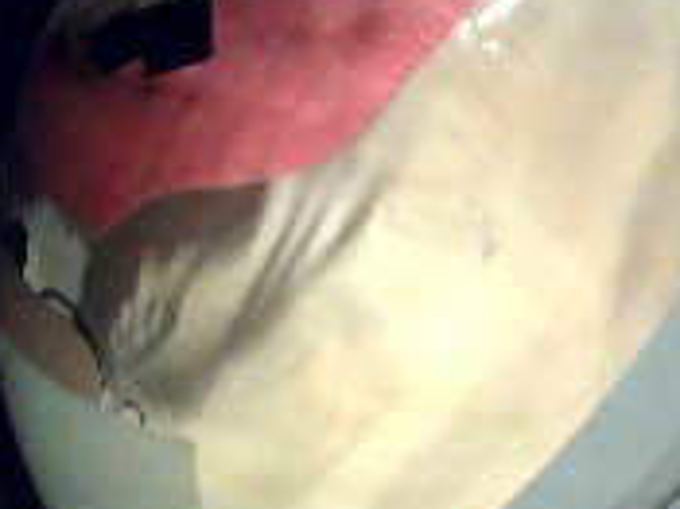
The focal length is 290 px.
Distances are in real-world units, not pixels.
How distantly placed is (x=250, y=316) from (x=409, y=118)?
0.098 m

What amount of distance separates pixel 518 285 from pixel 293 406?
0.436 feet

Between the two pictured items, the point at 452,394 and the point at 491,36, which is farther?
the point at 452,394

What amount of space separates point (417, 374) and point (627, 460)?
0.712 m

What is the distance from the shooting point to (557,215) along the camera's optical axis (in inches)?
4.69

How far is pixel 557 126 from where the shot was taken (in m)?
0.102

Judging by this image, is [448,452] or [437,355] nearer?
[437,355]

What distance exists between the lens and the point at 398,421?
161 millimetres

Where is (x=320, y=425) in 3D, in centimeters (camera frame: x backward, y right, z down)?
(-15.5, -1.8, 8.9)

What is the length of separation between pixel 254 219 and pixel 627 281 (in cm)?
24.0

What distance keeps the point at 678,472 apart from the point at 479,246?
74.6 cm

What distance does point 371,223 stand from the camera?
11.7cm

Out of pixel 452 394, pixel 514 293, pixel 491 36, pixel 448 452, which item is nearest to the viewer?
pixel 491 36

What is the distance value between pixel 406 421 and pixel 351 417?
3.4 centimetres

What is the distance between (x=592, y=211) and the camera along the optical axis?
11.8 cm

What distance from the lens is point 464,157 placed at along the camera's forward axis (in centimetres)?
10.8

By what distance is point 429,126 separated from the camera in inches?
4.10

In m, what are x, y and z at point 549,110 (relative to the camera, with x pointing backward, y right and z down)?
(-0.099, 0.085, -0.069)

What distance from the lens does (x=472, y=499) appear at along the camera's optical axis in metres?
0.225

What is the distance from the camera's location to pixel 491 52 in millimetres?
92

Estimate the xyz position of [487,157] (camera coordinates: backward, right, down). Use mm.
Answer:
(-108, 57, -42)

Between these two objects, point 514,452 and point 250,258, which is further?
point 514,452

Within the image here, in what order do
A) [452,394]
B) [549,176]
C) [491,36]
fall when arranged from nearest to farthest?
[491,36], [549,176], [452,394]
